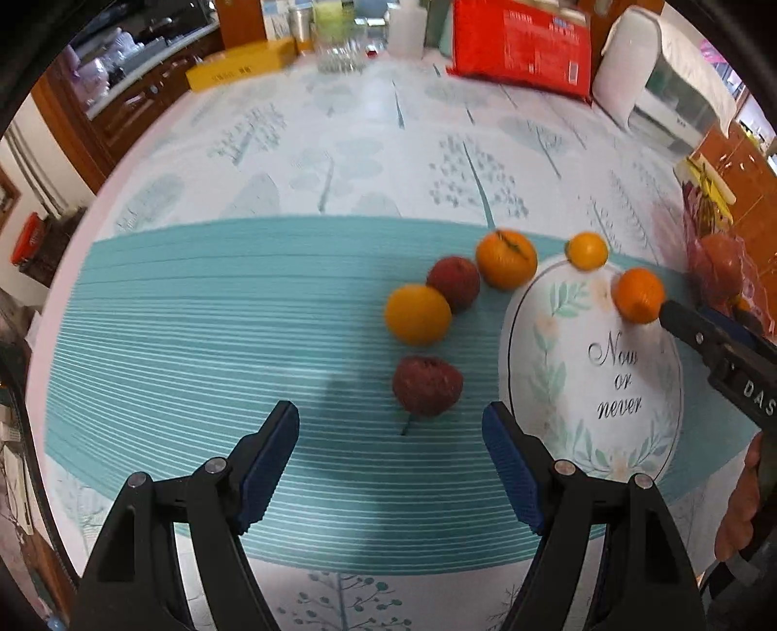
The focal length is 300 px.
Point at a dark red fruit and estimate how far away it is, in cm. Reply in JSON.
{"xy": [454, 277], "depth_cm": 15.8}
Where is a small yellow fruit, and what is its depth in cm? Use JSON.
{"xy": [586, 253], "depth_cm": 17.7}
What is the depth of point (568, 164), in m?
0.251
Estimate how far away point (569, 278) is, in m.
0.193
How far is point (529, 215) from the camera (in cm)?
21.3
